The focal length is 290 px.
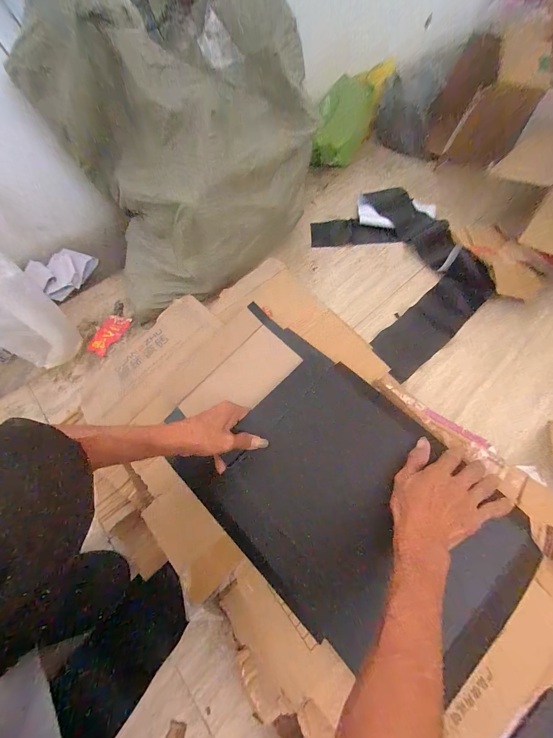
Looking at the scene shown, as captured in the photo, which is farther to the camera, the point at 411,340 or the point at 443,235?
the point at 443,235

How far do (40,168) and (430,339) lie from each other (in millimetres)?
1033

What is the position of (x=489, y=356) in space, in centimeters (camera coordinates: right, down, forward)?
(46.7, -2.8, 62.9)

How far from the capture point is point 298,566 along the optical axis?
386 millimetres

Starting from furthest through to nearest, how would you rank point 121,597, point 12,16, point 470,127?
1. point 470,127
2. point 12,16
3. point 121,597

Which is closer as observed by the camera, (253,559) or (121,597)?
(253,559)

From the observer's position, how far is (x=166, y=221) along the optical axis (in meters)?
0.668

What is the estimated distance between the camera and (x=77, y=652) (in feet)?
1.339

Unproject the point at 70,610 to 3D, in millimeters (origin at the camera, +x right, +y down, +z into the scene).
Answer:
(-306, 358, 427)

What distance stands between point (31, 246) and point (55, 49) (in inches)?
20.49

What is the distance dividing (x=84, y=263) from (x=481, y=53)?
1.215 metres

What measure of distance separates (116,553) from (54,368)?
44.1cm

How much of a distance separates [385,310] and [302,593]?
1.921 ft

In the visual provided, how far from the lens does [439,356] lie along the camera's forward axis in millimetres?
630

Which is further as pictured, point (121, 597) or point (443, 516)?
point (121, 597)

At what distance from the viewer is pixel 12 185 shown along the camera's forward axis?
75.4 centimetres

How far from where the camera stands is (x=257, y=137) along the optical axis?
51.5 centimetres

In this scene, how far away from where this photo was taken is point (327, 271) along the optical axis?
0.767 metres

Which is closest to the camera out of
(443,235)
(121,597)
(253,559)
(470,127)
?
(253,559)

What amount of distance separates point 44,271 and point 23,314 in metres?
0.209

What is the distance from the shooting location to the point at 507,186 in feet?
2.514

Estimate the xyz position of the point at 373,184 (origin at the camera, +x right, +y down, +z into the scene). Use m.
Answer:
(0.335, -0.636, 0.990)

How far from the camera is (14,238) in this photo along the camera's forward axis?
82.6 cm
